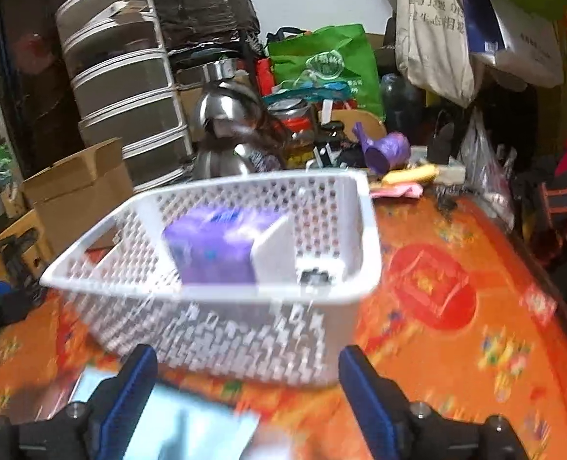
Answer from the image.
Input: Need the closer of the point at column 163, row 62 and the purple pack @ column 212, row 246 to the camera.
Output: purple pack @ column 212, row 246
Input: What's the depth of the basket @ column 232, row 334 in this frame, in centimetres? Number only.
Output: 19.2
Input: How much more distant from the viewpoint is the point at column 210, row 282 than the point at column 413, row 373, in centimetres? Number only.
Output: 4.9
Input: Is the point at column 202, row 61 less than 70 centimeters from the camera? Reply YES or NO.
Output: NO
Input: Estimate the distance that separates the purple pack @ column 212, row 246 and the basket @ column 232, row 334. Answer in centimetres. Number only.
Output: 9.5
